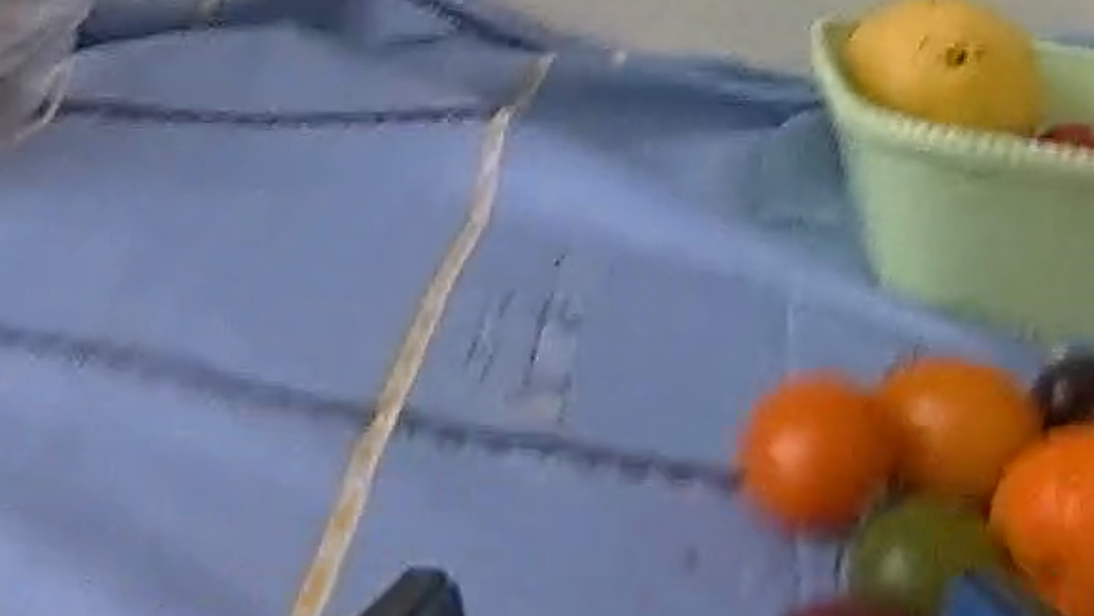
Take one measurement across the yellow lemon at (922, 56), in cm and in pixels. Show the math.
Real size ~ 6.8 cm
Edges: (833, 41), (1042, 76)
Size in the image = sqrt((1042 - 833)**2 + (76 - 41)**2) = 212 px
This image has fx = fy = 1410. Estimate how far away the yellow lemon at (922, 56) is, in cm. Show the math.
Depth = focal length * real size / size in the image = 1410 * 6.8 / 212 = 45.2 cm
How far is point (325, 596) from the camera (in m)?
0.225
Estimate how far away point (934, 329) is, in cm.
35.2
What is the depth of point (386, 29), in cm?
49.2
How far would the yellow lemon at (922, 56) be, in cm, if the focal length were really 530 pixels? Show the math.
Depth = focal length * real size / size in the image = 530 * 6.8 / 212 = 17.0 cm
